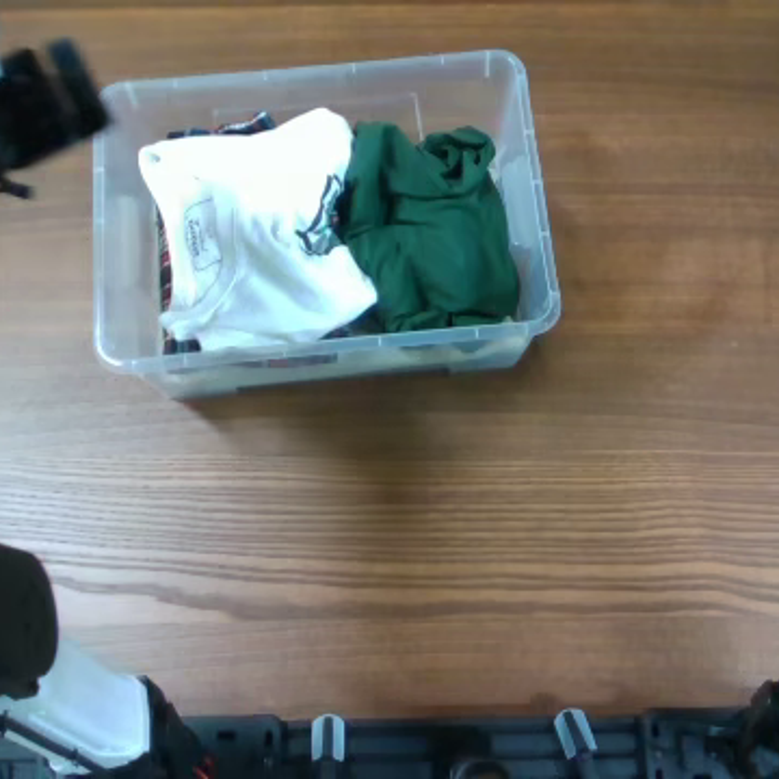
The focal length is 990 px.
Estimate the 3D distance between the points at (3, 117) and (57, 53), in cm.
7.1
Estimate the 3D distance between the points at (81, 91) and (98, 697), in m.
0.39
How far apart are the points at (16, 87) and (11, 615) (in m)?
0.36
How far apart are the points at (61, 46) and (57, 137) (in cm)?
6.3
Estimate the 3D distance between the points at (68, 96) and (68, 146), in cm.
3.4
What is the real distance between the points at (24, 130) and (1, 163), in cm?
2.8
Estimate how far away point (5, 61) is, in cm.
62.7
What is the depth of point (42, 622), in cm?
48.2
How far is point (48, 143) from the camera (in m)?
0.64
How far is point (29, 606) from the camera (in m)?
0.47
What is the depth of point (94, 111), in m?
0.66
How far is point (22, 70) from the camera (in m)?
0.63
